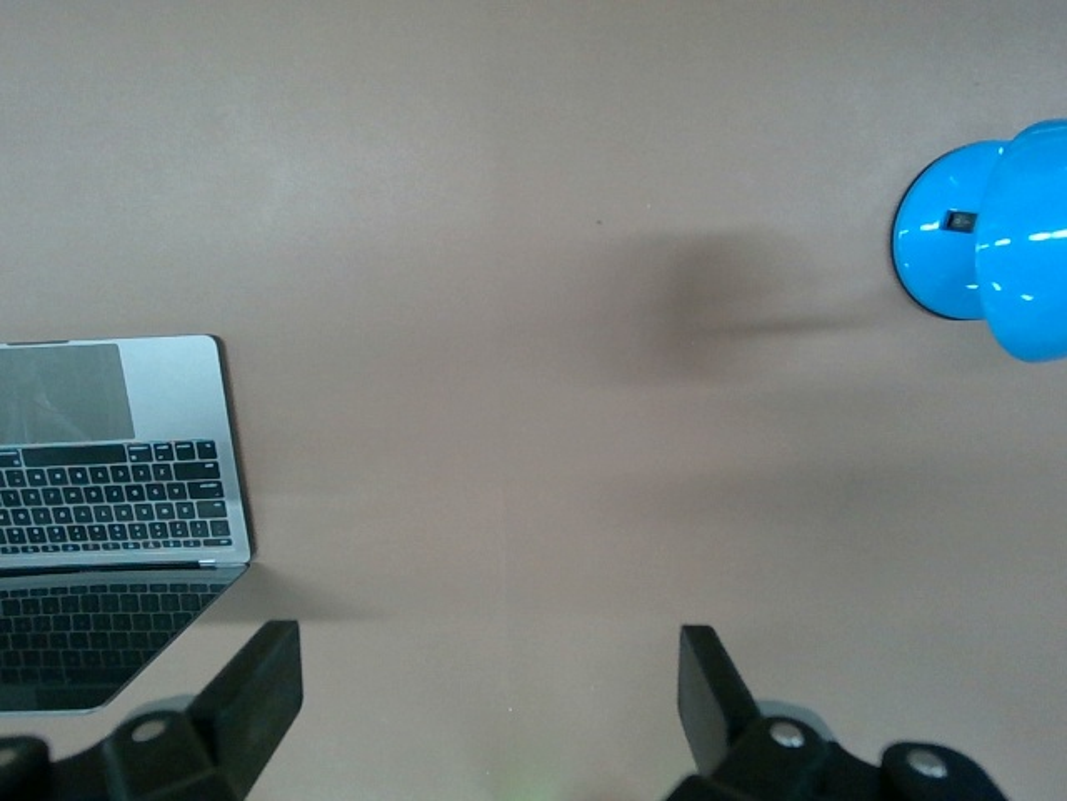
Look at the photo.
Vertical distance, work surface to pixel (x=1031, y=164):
9.2 inches.
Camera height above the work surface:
21.5 inches.
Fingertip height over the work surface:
15.7 inches.
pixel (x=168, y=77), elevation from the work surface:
0.0 inches.
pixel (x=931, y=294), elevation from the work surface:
0.6 inches.
